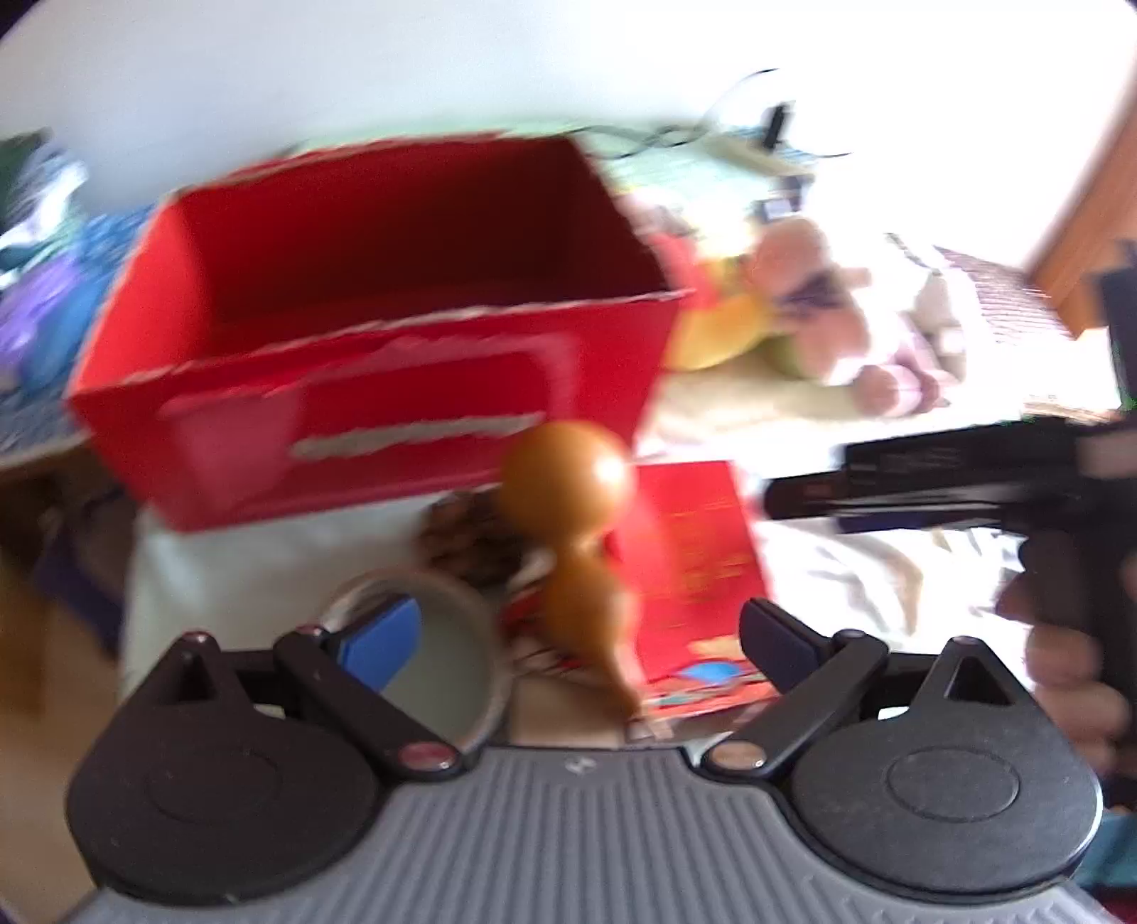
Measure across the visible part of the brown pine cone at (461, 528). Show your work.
Physical span ≈ 5.0 cm
Opposite edges: (443, 497), (495, 585)
Span in pixels = √((495 − 443)² + (585 − 497)²) = 102 px
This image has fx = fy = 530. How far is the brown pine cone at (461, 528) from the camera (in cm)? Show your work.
Distance from the camera = focal length × physical span ÷ span in pixels = 530 × 5.0 ÷ 102 = 26.0 cm
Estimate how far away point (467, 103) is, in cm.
55.2
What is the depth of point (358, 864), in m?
0.04
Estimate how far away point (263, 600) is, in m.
0.23
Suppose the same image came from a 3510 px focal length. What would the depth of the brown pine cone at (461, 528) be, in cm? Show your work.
Distance from the camera = focal length × physical span ÷ span in pixels = 3510 × 5.0 ÷ 102 = 172.1 cm
